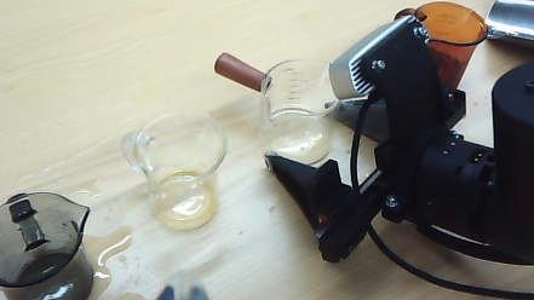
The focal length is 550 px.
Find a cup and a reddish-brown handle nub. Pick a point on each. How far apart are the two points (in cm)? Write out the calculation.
Cup: at (178, 149), depth ≈ 43.1 cm
Reddish-brown handle nub: at (229, 67), depth ≈ 43.5 cm
Gap in the image plane ≈ 7.6 cm
Depth gap = 43.5 - 43.1 = 0.4 cm
Distance = sqrt(gap in the image plane^2 + depth gap^2) = sqrt(7.6^2 + 0.4^2) = 7.6 cm
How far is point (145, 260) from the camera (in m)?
0.364
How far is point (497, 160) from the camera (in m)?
0.281
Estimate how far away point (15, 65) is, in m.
0.496
